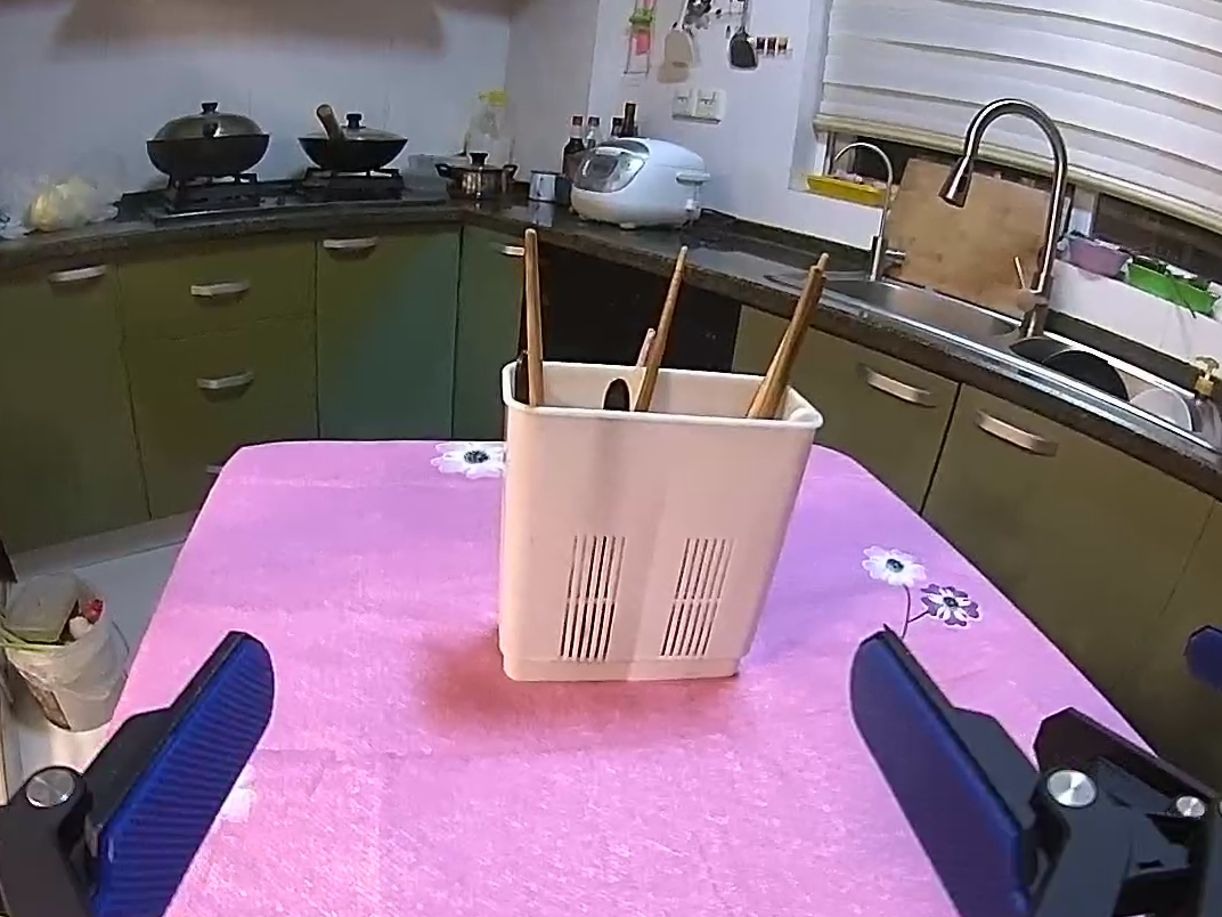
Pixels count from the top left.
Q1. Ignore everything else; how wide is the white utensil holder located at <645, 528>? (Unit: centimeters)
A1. 13.4 cm.

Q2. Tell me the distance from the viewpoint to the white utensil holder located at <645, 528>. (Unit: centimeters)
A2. 31.5 cm.

